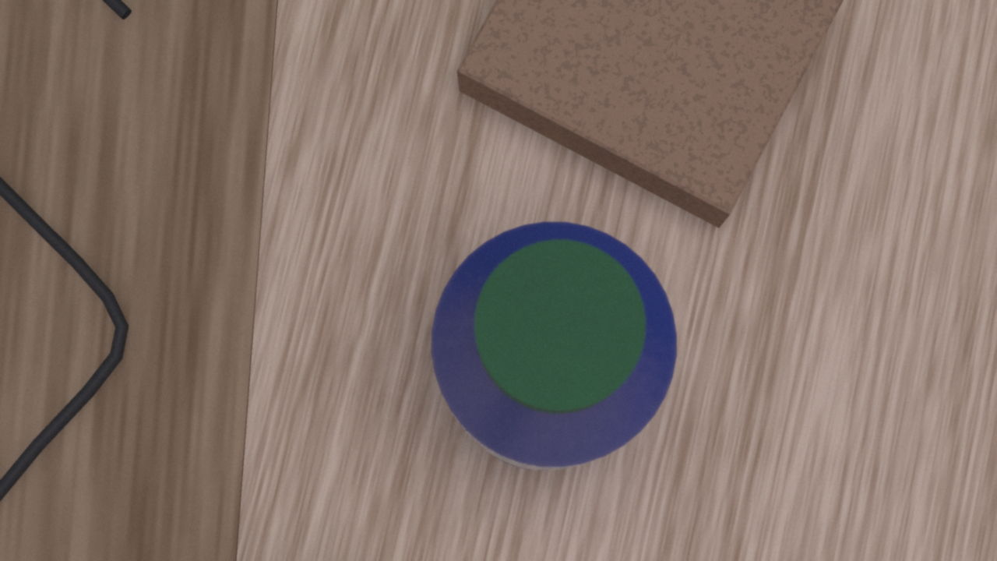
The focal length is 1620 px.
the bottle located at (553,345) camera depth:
11 inches
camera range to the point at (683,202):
16 inches
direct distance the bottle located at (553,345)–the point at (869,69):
7 inches
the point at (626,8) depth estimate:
15 inches
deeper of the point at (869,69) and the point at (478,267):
The point at (869,69)
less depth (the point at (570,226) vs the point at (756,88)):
The point at (570,226)
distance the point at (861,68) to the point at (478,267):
6 inches
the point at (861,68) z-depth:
16 inches
